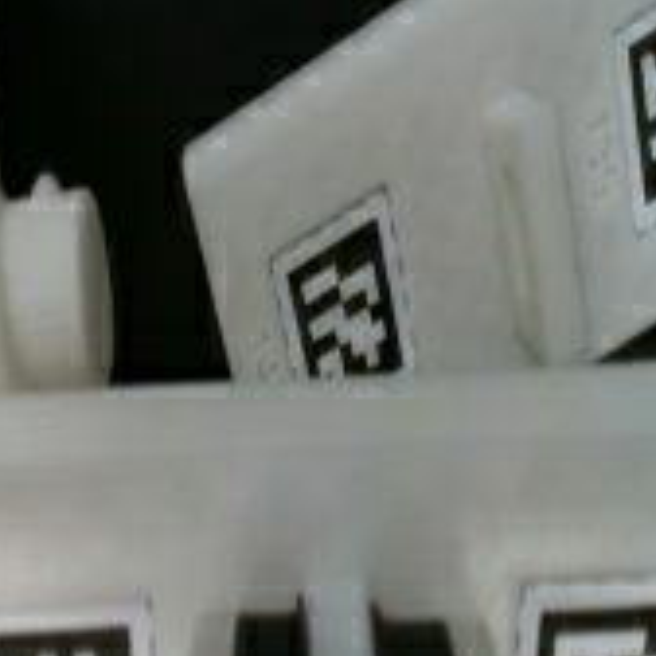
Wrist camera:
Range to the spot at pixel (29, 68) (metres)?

0.125 metres

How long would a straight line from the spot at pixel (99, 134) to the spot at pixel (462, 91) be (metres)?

0.076 metres

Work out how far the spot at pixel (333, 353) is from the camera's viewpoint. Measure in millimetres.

131 millimetres

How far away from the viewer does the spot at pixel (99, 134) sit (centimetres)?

12.9 centimetres

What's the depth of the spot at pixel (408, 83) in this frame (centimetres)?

12.5 centimetres

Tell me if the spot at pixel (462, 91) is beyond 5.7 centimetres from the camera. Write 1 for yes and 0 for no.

1

